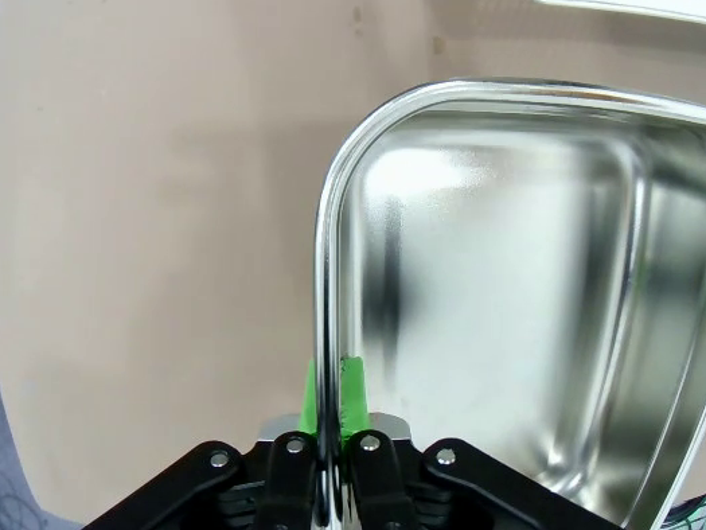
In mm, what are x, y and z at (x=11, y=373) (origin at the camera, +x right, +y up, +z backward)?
(-299, -95, -347)

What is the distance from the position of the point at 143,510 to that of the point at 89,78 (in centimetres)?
32.7

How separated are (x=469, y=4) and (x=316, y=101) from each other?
0.422ft

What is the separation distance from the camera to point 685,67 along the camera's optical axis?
30.7 cm

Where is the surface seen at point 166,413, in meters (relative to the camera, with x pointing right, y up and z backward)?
(-0.147, -0.117, -0.353)

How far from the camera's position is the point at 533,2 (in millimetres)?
300

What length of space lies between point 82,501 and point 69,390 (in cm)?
11.9

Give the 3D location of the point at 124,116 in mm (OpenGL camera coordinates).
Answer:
(-164, 105, -312)

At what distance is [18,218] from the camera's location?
1.061 feet

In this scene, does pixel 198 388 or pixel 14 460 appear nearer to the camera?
pixel 198 388

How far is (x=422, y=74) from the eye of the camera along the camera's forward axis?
1.018 feet

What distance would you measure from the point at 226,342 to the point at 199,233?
80 millimetres

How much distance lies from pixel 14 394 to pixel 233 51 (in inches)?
13.54

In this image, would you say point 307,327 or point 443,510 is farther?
point 307,327

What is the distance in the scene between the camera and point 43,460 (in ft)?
1.192

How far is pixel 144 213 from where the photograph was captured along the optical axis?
0.325m

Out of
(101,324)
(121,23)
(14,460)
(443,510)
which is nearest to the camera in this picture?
(443,510)

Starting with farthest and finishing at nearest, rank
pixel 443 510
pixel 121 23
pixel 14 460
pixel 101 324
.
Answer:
pixel 14 460 > pixel 101 324 > pixel 121 23 > pixel 443 510

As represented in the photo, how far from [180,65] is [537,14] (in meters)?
0.255

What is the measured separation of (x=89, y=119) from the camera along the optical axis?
1.022ft

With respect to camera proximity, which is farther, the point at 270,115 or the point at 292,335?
the point at 292,335

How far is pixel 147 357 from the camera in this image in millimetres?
344

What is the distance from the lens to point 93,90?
308 millimetres
